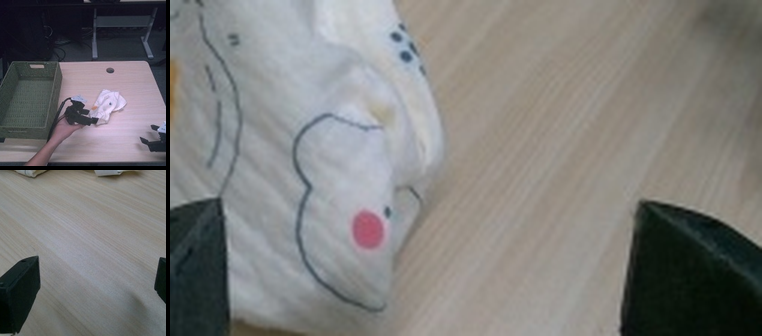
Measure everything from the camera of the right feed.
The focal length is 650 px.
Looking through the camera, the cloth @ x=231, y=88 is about 14.1 centimeters away.
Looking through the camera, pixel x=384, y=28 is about 18.4 centimeters away.
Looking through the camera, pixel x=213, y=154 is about 14.0 centimeters away.
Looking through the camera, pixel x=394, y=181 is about 15.6 centimeters away.
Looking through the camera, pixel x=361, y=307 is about 15.0 centimeters away.
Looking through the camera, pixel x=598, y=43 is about 28.9 centimeters away.
